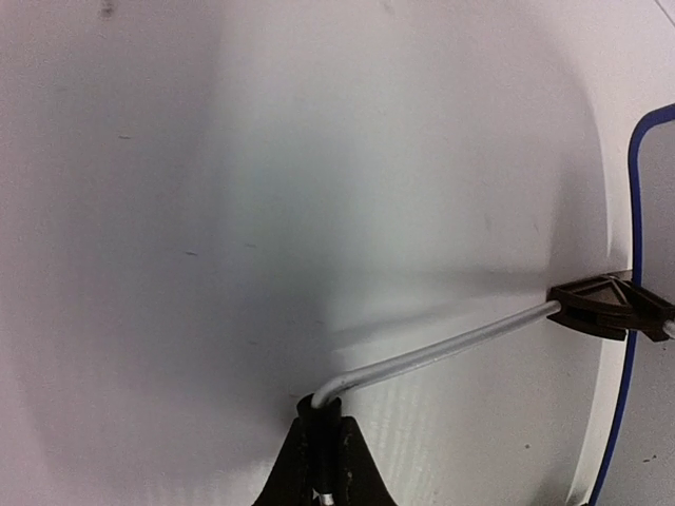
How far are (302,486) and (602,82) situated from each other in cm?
21.2

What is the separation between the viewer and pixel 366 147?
3.85 inches

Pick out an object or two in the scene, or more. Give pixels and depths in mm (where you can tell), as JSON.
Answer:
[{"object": "wire stand", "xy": [443, 349]}, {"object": "black clip", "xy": [606, 306], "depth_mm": 108}, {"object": "whiteboard", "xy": [475, 190], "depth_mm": 110}]

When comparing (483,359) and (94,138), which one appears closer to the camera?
(94,138)

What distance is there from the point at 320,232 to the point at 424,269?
34 mm

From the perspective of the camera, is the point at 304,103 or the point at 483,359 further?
the point at 483,359

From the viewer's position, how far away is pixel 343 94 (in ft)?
0.312

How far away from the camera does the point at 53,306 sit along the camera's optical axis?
7.5 centimetres

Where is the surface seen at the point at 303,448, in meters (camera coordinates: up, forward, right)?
(-0.047, 0.075, -0.006)

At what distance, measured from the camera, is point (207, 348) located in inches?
3.45

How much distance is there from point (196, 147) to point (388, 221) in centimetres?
5.6

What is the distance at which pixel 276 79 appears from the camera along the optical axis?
0.089m

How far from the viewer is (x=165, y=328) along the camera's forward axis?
84mm

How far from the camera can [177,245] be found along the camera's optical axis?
0.084m

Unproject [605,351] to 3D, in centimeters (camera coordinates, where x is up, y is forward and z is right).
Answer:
(-5.4, 14.2, 14.3)

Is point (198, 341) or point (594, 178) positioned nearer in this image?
point (198, 341)

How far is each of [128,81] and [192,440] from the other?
0.327ft

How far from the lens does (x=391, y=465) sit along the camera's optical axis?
106mm
